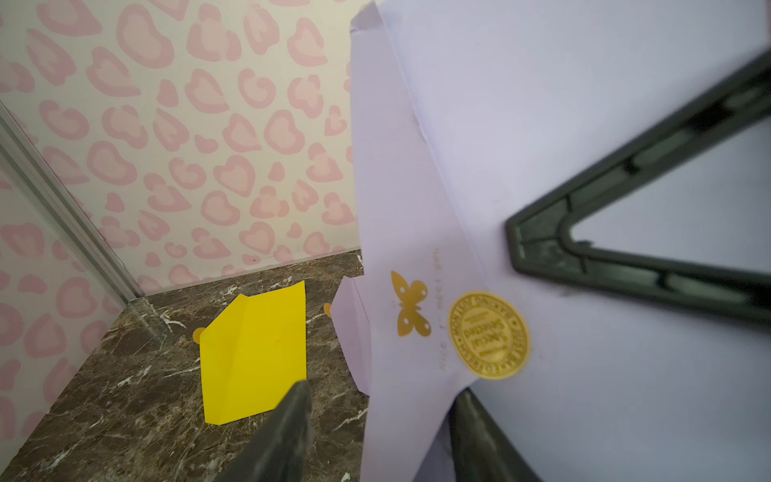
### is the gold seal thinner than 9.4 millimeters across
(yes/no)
No

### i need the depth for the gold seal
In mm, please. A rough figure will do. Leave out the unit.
80

